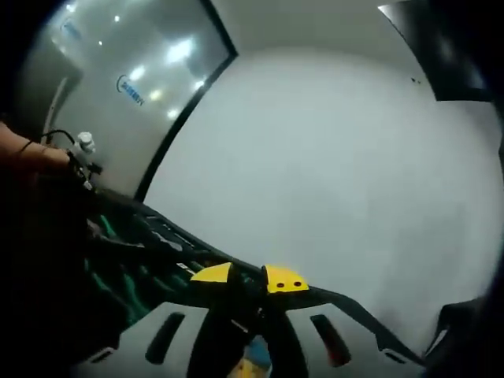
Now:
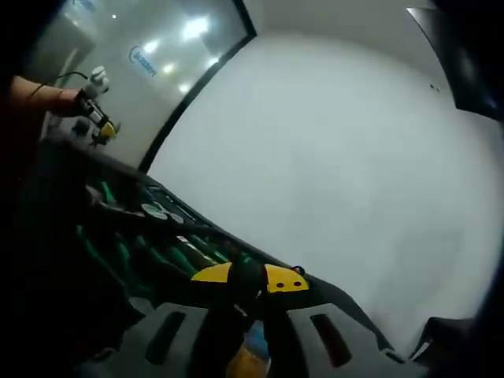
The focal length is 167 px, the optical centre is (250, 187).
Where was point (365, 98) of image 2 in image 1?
[348, 104]
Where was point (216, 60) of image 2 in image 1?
[202, 83]
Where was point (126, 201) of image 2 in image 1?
[125, 234]
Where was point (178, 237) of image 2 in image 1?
[178, 264]
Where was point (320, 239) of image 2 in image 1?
[320, 250]
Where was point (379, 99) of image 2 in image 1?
[362, 103]
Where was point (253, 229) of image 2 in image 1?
[252, 249]
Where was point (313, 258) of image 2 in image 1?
[315, 270]
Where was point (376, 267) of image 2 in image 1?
[379, 269]
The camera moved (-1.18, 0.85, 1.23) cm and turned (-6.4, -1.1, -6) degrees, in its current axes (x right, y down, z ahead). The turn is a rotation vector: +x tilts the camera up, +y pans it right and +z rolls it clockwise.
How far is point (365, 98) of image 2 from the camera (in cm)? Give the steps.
Match in image 1: (348, 104)
Lens distortion: too large to triangulate
Depth ≈ 63.6 cm
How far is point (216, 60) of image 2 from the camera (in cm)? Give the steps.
Match in image 1: (202, 83)
Lens distortion: too large to triangulate
Depth ≈ 99.7 cm
